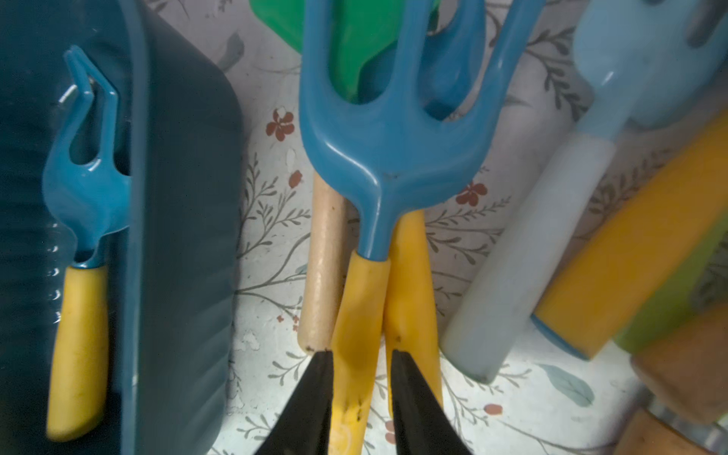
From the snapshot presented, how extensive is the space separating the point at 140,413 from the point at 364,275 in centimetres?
9.2

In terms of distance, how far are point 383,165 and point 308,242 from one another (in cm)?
7.0

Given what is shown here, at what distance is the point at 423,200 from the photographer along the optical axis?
0.321ft

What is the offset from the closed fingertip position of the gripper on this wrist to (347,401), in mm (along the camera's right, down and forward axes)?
(-6, 15, 5)

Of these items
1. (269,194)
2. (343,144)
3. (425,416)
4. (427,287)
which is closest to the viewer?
(425,416)

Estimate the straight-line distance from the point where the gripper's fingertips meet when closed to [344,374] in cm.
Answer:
1.0

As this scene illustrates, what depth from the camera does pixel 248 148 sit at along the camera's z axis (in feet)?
0.48

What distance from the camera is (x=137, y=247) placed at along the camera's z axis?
84 millimetres

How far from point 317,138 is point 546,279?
0.339ft

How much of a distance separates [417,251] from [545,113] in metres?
0.08

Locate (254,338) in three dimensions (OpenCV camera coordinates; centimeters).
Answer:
(-6.3, 6.5, 15.2)

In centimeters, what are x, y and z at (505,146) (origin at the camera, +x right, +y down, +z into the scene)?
(6.8, -3.3, 11.9)

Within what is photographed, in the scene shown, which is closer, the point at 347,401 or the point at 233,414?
the point at 347,401

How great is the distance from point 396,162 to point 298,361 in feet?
0.40

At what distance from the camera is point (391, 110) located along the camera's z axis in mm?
89

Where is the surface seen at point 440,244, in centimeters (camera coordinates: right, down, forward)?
(4.0, 1.0, 12.8)

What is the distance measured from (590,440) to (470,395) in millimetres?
53

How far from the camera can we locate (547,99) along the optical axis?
115 millimetres

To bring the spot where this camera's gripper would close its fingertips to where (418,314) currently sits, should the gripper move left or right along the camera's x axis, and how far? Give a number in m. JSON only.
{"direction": "right", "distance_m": 0.024}

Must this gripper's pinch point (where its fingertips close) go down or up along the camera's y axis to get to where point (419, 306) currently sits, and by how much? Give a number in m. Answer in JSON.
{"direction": "up", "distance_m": 0.017}

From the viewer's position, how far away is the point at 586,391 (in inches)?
4.58

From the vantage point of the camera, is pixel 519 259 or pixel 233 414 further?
pixel 233 414

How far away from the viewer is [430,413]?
2.54 inches

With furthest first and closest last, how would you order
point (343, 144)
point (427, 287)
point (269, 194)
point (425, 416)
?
point (269, 194) > point (427, 287) > point (343, 144) > point (425, 416)

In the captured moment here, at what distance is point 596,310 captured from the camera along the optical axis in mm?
96

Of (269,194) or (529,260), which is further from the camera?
(269,194)

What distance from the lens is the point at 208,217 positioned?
0.12m
